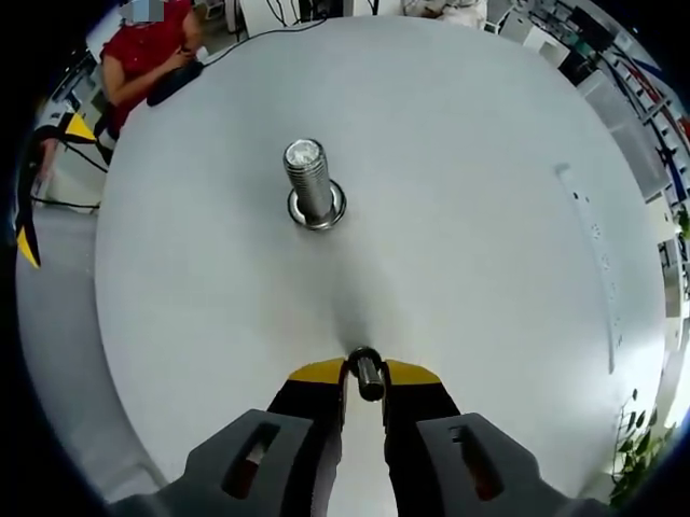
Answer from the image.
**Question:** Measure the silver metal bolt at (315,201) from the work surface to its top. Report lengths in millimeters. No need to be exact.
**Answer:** It stands 68 millimetres high.

